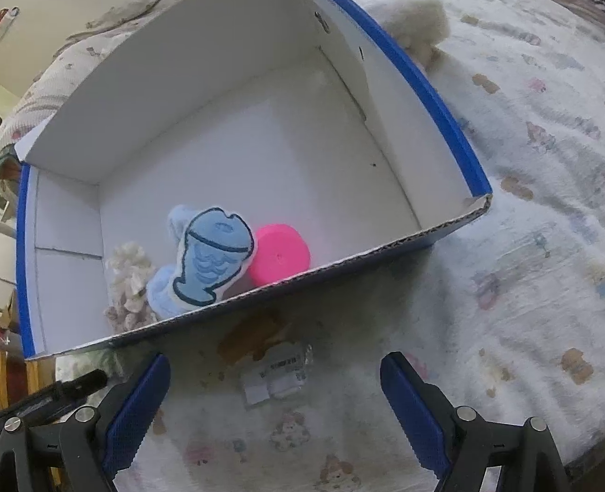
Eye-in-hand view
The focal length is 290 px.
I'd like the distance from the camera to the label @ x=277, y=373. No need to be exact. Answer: 19 cm
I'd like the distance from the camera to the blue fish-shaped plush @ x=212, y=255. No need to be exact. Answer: 15 cm
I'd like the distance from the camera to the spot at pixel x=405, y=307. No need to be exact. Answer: 17 cm
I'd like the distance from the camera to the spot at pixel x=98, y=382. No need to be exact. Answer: 19 cm
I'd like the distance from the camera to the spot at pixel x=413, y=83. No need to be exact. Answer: 9 cm
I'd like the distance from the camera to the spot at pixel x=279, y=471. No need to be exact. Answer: 15 cm
